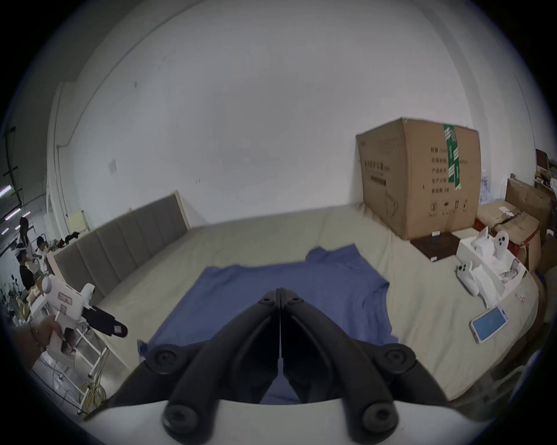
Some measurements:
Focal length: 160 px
camera-nearest of point <296, 306> and point <154, 211>: point <296, 306>
distance point <292, 200> to point <312, 115>: 622mm
depth of point <143, 240>: 882mm
depth reading for point <292, 200>: 1191mm
estimated depth of point <155, 123>: 1080mm
